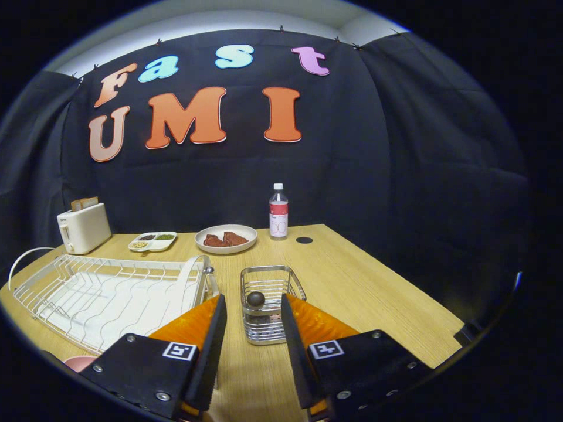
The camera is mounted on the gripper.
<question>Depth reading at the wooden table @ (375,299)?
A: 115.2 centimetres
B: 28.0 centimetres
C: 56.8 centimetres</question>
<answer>B</answer>
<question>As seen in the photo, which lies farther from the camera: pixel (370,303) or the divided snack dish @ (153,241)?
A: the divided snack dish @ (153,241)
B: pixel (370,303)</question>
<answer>A</answer>
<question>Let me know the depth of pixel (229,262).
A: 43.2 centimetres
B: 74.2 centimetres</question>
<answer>A</answer>
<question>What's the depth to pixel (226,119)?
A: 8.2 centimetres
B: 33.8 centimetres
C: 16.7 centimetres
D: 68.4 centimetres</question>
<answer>D</answer>
